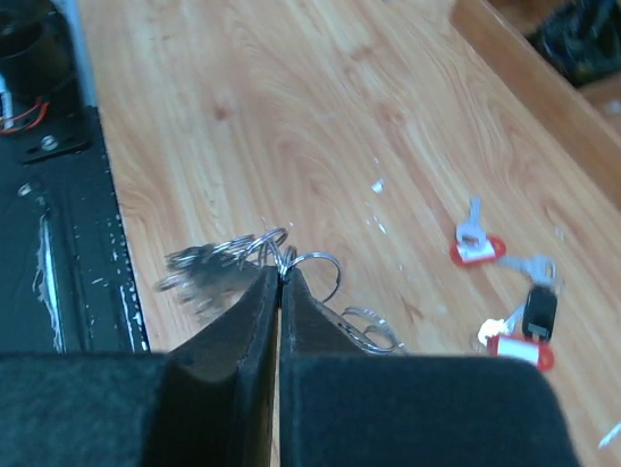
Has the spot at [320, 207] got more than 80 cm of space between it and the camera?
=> Nope
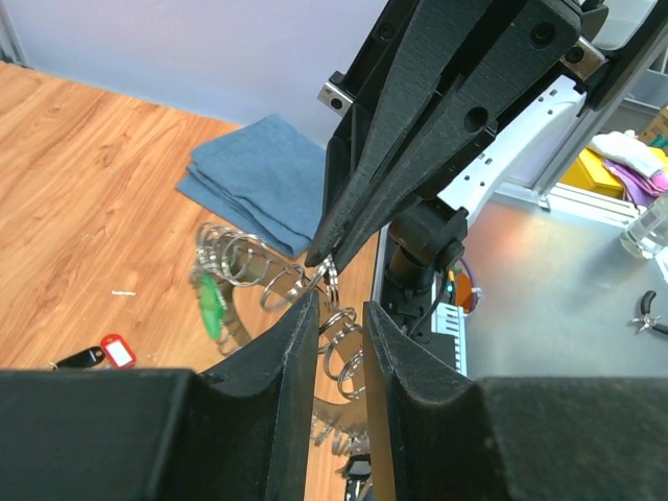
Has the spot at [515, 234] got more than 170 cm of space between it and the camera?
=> Nope
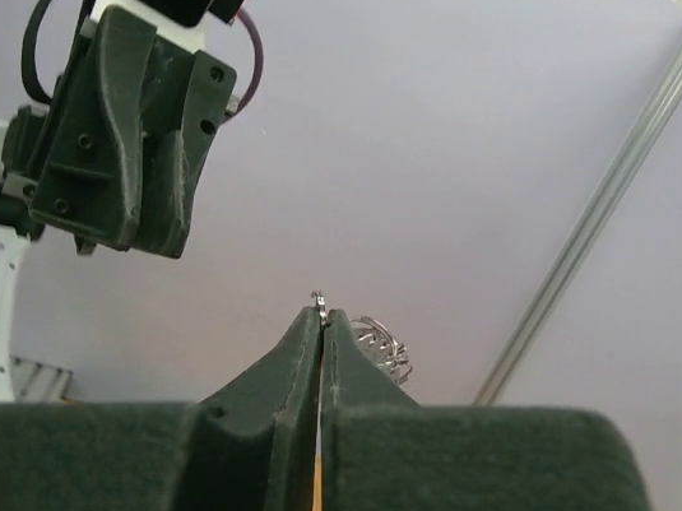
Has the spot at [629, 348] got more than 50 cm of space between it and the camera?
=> Yep
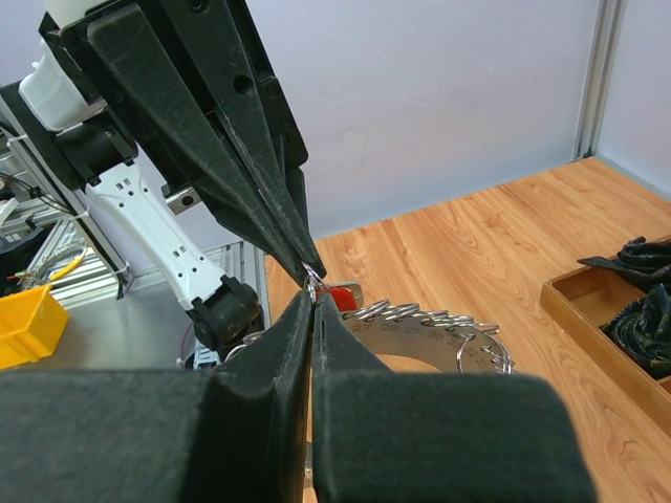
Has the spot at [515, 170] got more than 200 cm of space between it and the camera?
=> Nope
